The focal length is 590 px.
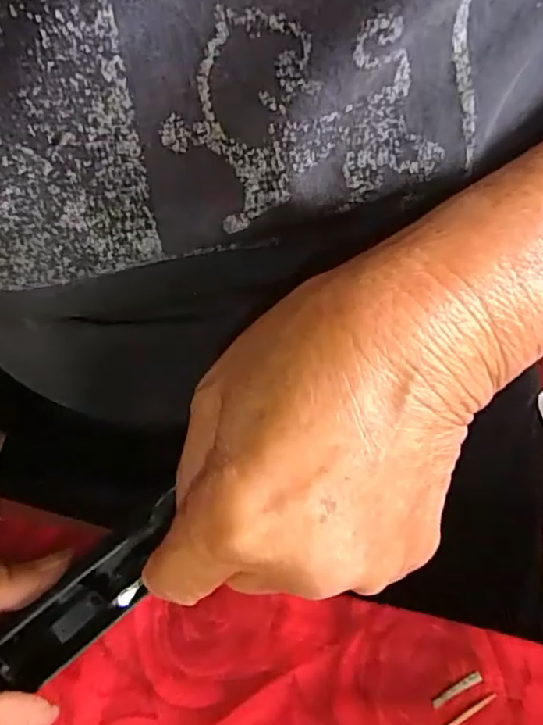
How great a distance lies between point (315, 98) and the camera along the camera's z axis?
160 millimetres

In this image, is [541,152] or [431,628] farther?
[431,628]

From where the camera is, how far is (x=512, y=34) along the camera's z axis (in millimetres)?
171

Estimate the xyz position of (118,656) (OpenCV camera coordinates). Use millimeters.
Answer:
(-64, 123, 240)

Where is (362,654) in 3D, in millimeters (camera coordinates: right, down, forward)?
(37, 119, 236)

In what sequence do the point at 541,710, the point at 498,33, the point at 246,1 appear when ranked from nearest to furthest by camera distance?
1. the point at 246,1
2. the point at 498,33
3. the point at 541,710

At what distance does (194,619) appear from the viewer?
0.244 m

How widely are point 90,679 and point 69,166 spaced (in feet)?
0.652

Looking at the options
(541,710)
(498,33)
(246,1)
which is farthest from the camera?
(541,710)

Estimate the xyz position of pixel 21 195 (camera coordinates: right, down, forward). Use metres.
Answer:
(-0.075, -0.049, 0.177)

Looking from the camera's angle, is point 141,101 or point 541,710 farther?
point 541,710

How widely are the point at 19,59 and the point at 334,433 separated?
0.117 m

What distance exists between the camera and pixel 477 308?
157 mm

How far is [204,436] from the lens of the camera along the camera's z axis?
0.605 ft

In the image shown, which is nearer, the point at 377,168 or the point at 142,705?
the point at 377,168

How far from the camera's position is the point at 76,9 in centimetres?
13.3

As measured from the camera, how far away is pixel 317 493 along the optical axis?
151 mm

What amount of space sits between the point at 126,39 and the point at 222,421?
0.324 ft

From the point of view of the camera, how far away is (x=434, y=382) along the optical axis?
0.158 meters

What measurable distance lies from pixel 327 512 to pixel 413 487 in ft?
0.092

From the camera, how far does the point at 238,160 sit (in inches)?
6.79

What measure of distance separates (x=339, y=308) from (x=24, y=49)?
3.82 inches

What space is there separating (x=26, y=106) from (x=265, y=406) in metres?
0.098
